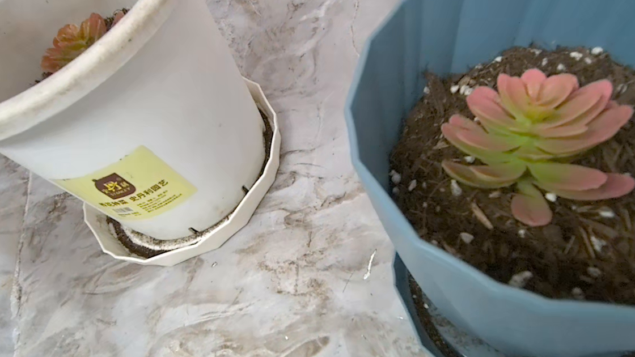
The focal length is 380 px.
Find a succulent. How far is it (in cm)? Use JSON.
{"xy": [545, 119], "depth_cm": 13.2}
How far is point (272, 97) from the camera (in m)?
0.328
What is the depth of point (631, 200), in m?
0.127
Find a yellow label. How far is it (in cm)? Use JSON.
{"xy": [136, 188], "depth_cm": 22.0}
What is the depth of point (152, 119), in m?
0.194
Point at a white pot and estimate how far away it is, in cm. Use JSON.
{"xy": [140, 126], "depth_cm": 19.2}
